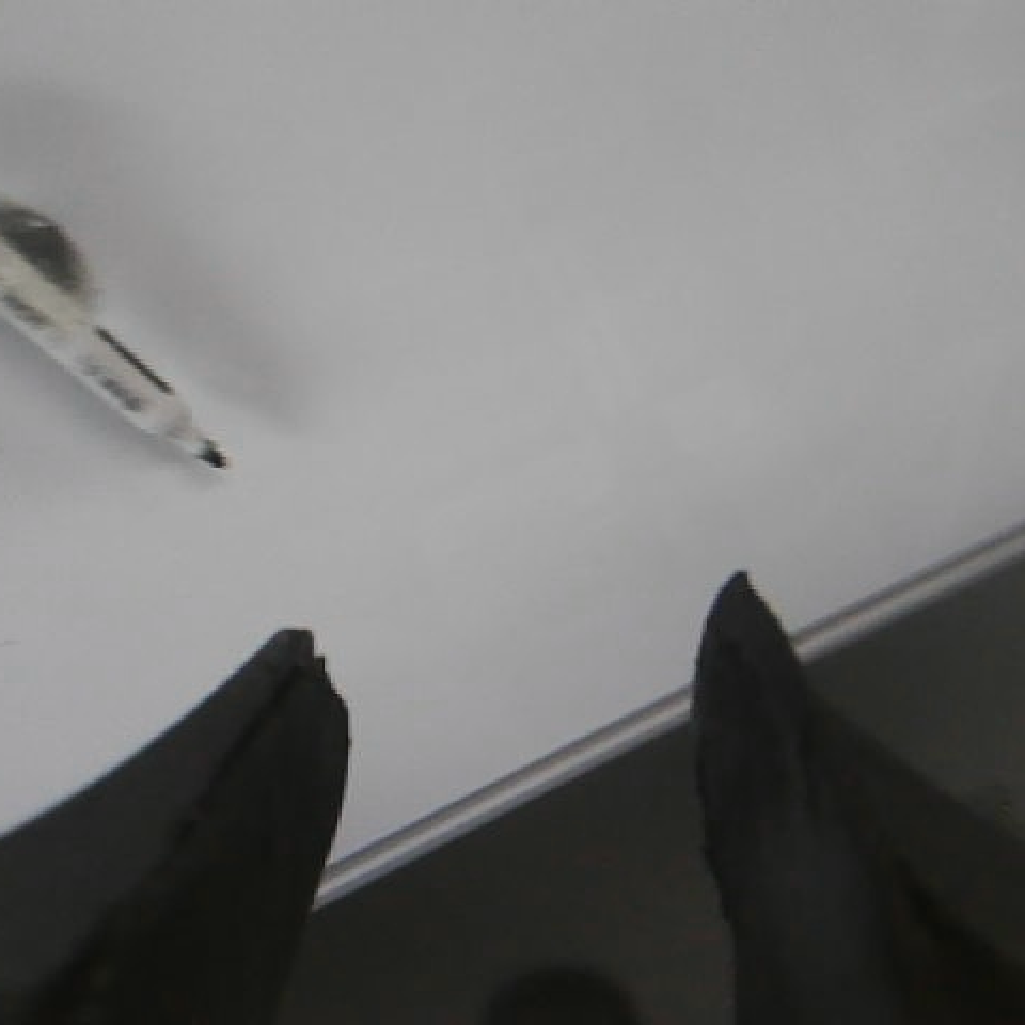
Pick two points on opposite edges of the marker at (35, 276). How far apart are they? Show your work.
True size ≈ 2.8 cm
Opposite edges: (4, 317), (65, 238)
Apparent size = √((65 - 4)² + (317 - 238)²) = 100 px
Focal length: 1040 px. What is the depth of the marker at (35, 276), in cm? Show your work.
Distance = focal length × true size / apparent size = 1040 × 2.8 / 100 = 29.1 cm
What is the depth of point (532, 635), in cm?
41.1
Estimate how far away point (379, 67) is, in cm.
30.3
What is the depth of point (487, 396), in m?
0.360
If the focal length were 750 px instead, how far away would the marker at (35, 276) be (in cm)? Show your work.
Distance = focal length × true size / apparent size = 750 × 2.8 / 100 = 21.0 cm
